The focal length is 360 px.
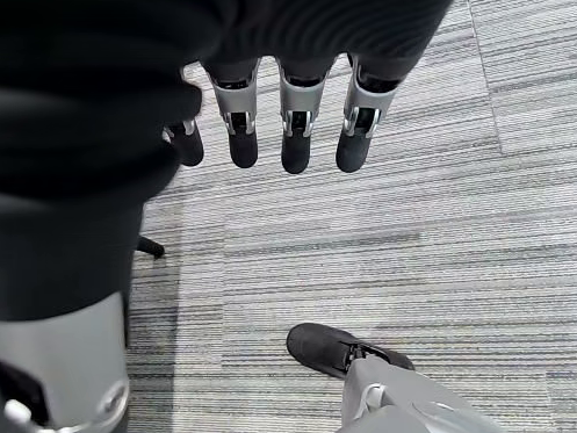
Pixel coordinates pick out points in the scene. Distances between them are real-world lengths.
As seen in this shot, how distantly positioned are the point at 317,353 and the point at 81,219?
1.596 ft

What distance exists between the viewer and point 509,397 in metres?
0.467

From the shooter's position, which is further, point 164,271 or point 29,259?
point 164,271

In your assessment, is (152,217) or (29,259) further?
(152,217)

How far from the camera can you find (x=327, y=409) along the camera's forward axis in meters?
0.500

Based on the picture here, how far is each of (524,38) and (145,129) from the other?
0.711 metres

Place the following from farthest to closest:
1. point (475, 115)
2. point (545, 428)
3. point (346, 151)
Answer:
point (475, 115)
point (545, 428)
point (346, 151)

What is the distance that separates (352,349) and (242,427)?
20.7 centimetres

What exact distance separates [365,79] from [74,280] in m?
0.102

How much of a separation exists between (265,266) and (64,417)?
51.5 centimetres

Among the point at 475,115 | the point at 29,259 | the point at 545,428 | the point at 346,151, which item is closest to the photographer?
the point at 29,259

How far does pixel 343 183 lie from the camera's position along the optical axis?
23.62 inches

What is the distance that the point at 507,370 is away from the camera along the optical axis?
1.561ft

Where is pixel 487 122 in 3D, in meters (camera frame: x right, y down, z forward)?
(0.294, -0.138, 0.580)

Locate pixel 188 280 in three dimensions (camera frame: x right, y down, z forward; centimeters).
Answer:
(-17.3, 11.0, 61.1)

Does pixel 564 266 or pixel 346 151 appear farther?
pixel 564 266

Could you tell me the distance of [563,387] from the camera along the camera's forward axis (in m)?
0.461

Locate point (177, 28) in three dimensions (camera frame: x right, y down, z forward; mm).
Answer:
(-17, -29, 59)

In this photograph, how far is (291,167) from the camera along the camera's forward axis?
0.215 metres

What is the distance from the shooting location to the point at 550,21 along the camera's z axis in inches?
23.87

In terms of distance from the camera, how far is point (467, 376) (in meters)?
0.482

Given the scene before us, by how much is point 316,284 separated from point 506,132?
35.6cm

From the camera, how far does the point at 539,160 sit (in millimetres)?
547
